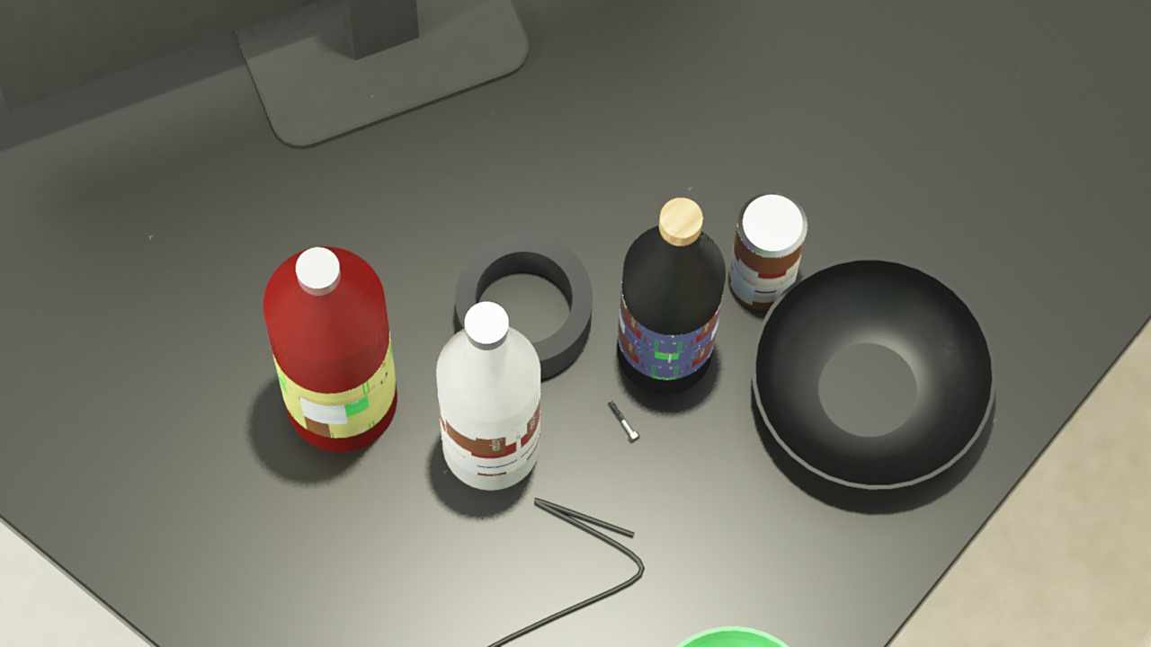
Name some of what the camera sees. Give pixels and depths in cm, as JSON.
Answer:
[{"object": "bottle", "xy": [670, 302], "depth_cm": 240.8}]

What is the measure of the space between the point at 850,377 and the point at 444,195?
356mm

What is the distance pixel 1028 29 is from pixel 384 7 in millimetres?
531

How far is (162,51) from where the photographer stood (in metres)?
2.582

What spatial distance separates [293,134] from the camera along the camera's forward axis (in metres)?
2.654

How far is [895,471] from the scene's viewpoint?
100.78 inches

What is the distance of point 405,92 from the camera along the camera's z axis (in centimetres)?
266.6

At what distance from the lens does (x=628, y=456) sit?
2583mm

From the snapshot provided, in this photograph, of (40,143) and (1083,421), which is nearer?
(40,143)

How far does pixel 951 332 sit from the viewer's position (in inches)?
102.06

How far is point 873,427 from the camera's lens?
8.495 ft

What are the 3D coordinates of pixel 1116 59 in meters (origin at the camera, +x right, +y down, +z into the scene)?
(0.442, -0.216, 2.695)

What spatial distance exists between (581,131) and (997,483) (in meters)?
0.439

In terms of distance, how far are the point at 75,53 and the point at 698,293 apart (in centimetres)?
52.0

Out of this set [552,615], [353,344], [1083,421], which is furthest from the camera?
[1083,421]

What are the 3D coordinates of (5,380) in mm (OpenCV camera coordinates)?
(-448, 45, 2596)

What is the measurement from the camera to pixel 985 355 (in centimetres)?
256.6

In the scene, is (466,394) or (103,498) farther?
(103,498)
